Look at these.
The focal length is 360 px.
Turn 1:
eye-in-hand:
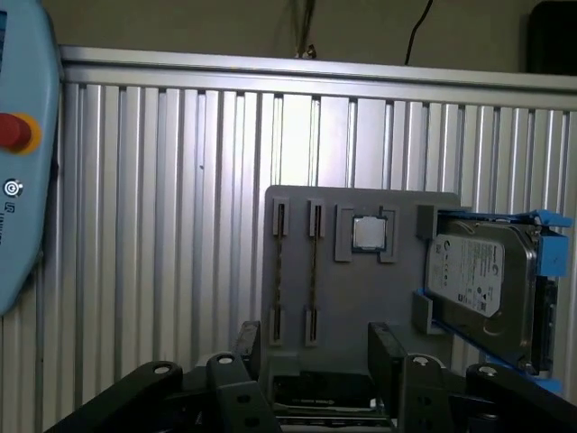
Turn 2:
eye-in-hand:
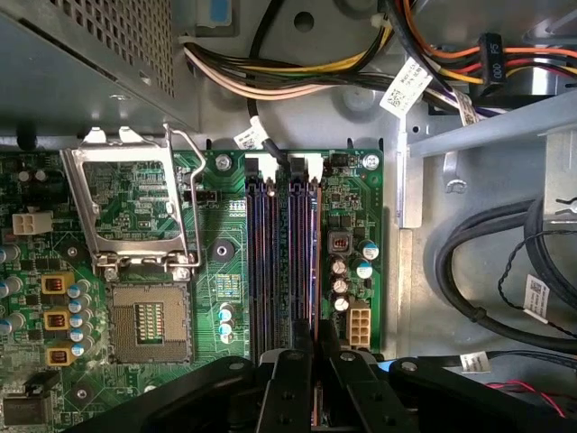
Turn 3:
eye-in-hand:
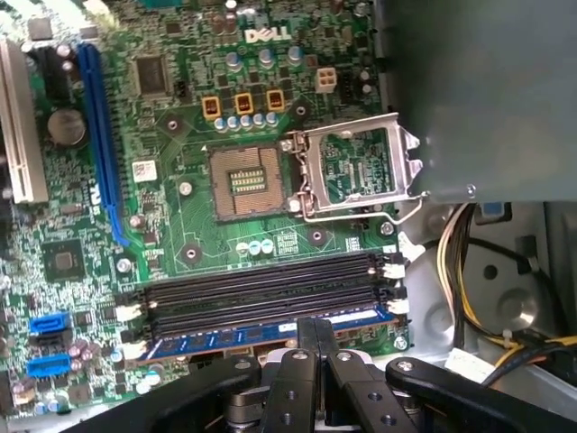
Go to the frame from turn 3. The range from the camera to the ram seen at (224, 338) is 7.5 inches.
